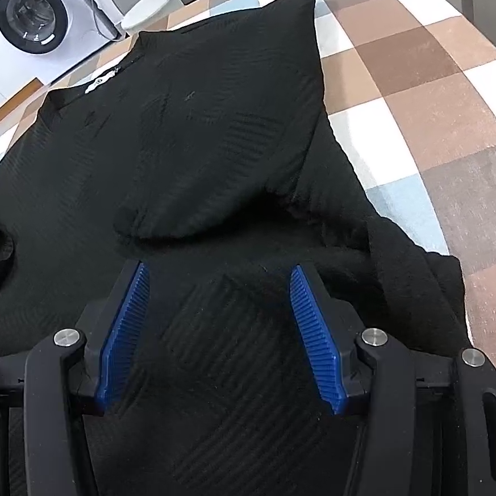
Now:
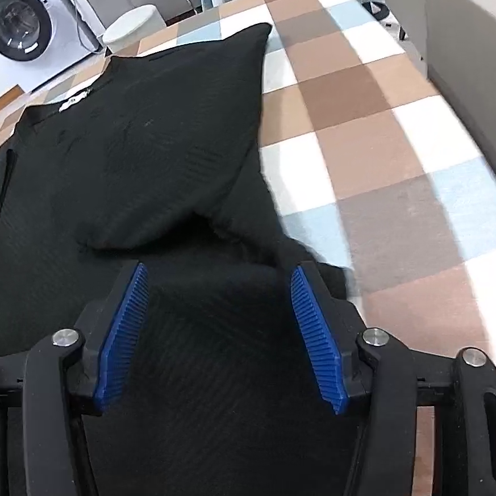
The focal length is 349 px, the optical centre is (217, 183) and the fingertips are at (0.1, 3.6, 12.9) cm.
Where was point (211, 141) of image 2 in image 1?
[270, 110]
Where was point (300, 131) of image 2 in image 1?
[366, 97]
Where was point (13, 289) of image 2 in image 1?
[43, 286]
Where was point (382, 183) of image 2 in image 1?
[465, 151]
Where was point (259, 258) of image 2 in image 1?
[347, 241]
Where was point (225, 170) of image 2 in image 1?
[292, 141]
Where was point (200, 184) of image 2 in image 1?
[261, 159]
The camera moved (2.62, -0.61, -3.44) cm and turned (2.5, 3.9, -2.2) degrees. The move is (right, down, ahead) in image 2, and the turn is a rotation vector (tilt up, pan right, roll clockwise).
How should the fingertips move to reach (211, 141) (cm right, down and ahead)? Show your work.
Match in image 1: (270, 110)
Lens distortion: small
Without the rotation = (270, 110) rotated by (-2.5, -3.9, 2.2) degrees = (248, 128)
Shift in x = 248 - 211 = 37 px
Pixels from centre = 248 - 217 = 31 px
Depth = (focal length * move right - pixels from centre * move ahead) / shift = (349 * 2.62 - 31 * (-3.44)) / 37 = (914.38 - (-106.64)) / 37 = 1021.02 / 37 = 27.6 cm
Right of the camera = (x - centre x) * depth / focal length = (211 - 217) * 27.6 / 349 = -0.5 cm
Down from the camera = (y - centre y) * depth / focal length = (141 - 183) * 27.6 / 349 = -3.3 cm
Offset = (right, down, depth) - fingertips = (-0.5, -3.3, 27.6) - (0.1, 3.6, 12.9) = (-0.6, -6.9, 14.7) cm
Would closing now pinch that exact spot? no
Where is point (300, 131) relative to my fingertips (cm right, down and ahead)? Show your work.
Match in image 1: (366, 97)
Lens distortion: too large to triangulate
Depth ≈ 26.6 cm
Right of the camera ≈ 6.5 cm
Down from the camera ≈ -4.1 cm
Offset = (right, down, depth) - fingertips = (6.5, -4.1, 26.6) - (0.1, 3.6, 12.9) = (6.4, -7.7, 13.7) cm
Would closing now pinch that exact spot? no
